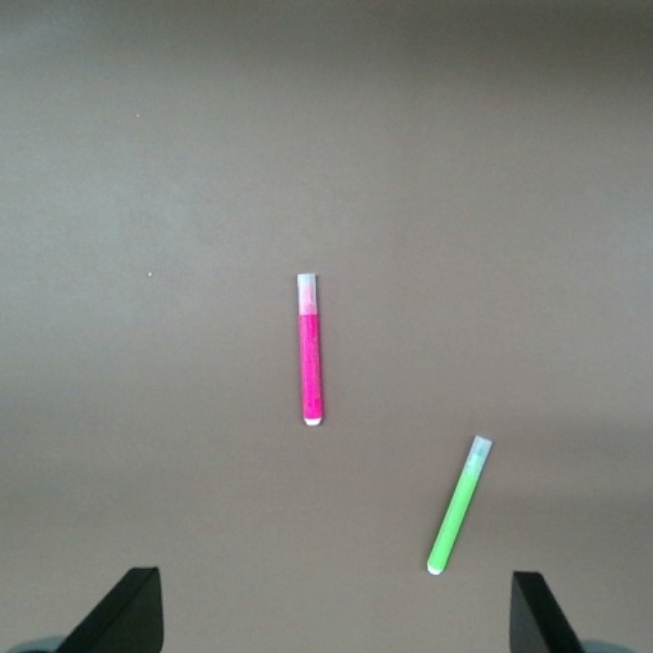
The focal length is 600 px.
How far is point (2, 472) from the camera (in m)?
0.547
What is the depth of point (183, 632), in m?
0.558
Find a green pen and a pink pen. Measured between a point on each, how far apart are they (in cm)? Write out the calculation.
Green pen: at (482, 445), depth ≈ 52.2 cm
Pink pen: at (305, 282), depth ≈ 51.4 cm
Gap across the image ≈ 20.9 cm
Depth gap = 52.2 - 51.4 = 0.8 cm
Straight-line distance = √(gap across the image² + depth gap²) = √(20.9² + 0.8²) = 20.9 cm
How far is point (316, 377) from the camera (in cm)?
52.1
